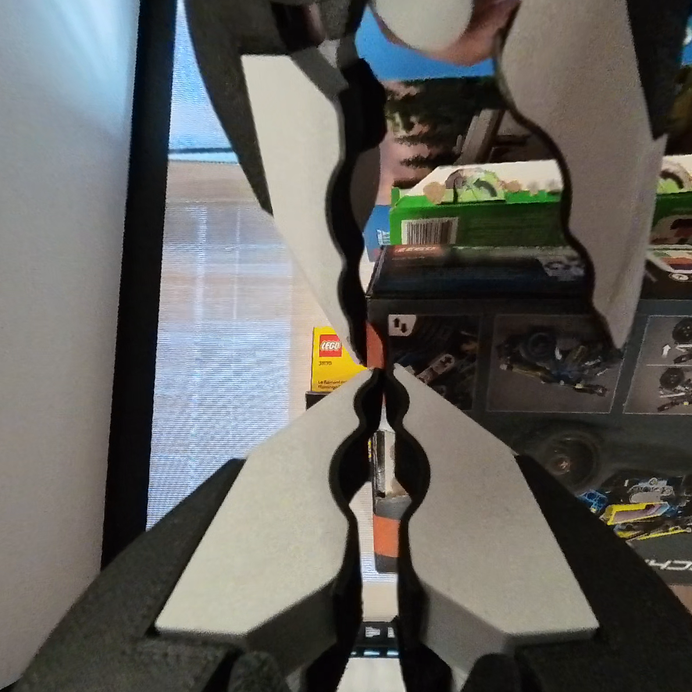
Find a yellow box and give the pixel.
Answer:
[330,355]

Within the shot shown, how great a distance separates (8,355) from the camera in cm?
52.8

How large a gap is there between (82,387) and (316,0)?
0.635 meters

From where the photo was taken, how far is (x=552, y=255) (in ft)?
0.594

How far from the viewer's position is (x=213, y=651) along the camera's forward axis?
0.059 m

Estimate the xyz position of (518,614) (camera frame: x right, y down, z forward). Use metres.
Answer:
(0.025, 0.038, 0.059)

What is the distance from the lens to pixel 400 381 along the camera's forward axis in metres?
0.121

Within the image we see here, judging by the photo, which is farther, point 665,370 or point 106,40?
point 106,40

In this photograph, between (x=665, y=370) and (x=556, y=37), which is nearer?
(x=556, y=37)

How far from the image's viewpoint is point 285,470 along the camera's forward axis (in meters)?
0.091

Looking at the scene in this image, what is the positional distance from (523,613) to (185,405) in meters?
0.705

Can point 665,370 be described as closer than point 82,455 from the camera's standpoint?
Yes

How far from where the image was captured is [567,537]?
0.071m

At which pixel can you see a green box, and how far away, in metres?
(493, 216), 0.270 metres

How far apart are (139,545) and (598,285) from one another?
0.126m

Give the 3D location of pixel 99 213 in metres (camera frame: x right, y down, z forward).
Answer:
(-0.329, -0.167, 0.707)

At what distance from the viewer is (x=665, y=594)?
60 millimetres

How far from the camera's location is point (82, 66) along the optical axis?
0.702 meters
